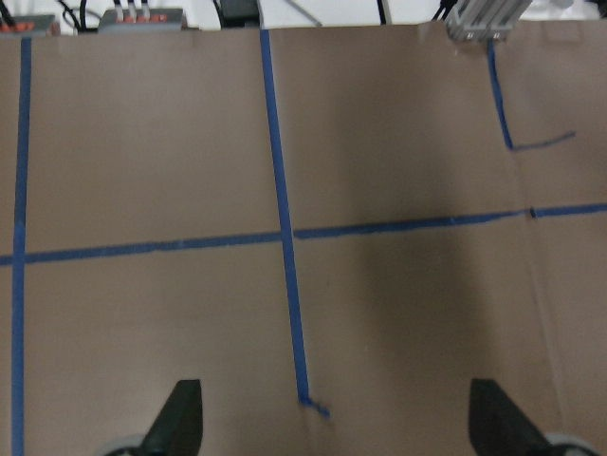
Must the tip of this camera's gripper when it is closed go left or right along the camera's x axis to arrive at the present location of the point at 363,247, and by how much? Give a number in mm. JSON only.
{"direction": "right", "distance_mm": 43}

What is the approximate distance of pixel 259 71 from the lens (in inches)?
17.88

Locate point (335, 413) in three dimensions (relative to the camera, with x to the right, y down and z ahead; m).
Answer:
(0.026, 0.162, 0.387)

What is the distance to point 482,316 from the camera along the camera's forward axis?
0.42 metres

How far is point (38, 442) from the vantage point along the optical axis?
1.182ft

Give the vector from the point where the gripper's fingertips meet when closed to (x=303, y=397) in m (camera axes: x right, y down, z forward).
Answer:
(-0.015, 0.090, 0.227)

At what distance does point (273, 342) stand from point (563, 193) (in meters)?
0.34

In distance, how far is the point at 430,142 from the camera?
1.497 ft

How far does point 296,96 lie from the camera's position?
1.484ft

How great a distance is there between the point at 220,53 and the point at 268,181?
0.481 ft

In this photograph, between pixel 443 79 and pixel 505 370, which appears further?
pixel 443 79

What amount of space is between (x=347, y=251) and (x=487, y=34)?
285 mm

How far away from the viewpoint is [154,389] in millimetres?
377

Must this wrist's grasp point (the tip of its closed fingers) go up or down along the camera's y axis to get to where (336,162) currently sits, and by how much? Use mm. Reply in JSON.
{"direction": "up", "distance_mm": 124}

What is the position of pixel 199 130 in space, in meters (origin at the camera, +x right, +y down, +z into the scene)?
(-0.105, -0.098, 0.434)

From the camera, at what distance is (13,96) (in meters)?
0.42

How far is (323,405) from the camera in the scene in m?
0.39

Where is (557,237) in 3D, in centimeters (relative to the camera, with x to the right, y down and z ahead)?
(25.5, 0.8, 44.6)

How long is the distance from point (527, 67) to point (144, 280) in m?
0.46

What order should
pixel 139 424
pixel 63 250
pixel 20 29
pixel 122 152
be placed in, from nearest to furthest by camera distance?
1. pixel 139 424
2. pixel 63 250
3. pixel 122 152
4. pixel 20 29

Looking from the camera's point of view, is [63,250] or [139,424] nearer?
[139,424]

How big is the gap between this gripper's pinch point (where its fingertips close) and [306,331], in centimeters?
24.3

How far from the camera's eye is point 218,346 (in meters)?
0.39

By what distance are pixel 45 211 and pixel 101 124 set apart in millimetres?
97

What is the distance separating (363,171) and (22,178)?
1.060ft

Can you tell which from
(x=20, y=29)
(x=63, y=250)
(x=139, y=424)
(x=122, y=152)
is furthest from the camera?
(x=20, y=29)

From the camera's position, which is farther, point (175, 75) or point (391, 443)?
point (175, 75)
